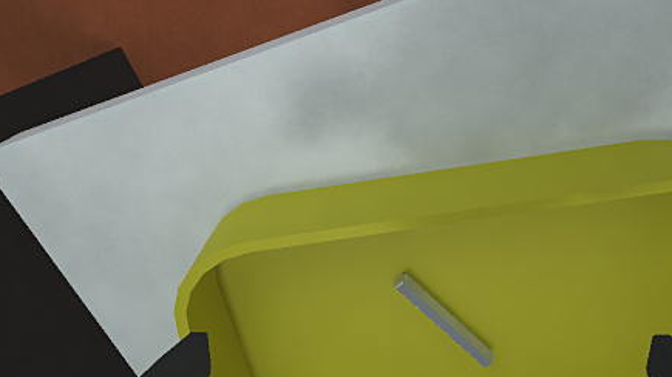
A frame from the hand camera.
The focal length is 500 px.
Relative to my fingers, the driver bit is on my right.
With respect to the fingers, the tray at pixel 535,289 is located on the right.
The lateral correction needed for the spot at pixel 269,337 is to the left.
